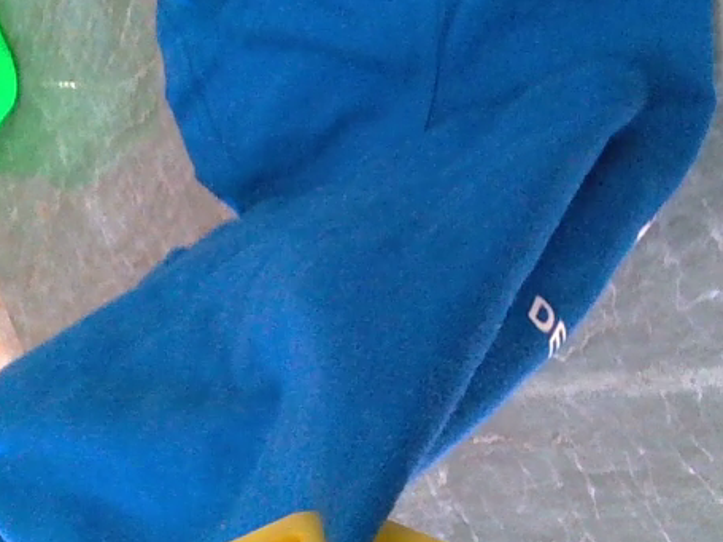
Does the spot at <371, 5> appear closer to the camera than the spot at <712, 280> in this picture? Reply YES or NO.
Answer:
NO
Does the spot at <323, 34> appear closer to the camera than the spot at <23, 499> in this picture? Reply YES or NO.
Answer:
NO
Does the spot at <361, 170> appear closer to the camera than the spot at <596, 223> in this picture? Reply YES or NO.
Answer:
NO
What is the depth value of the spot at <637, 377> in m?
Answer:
approx. 0.240 m
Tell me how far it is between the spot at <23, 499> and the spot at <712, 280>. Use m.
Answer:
approx. 0.242 m
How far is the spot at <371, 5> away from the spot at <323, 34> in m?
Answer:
approx. 0.026 m
